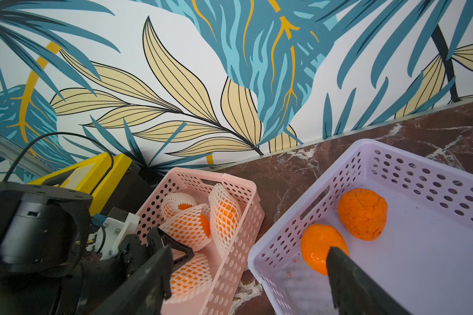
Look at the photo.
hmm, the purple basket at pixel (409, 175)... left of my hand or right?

Right

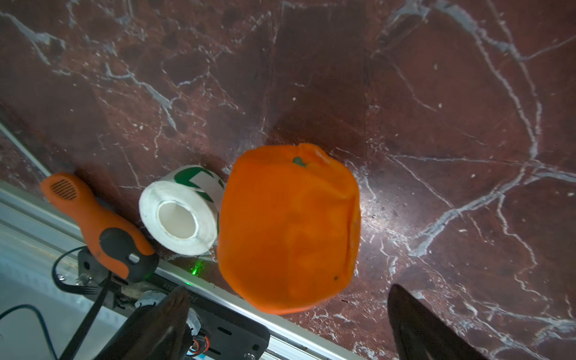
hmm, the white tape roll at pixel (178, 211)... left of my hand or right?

Left

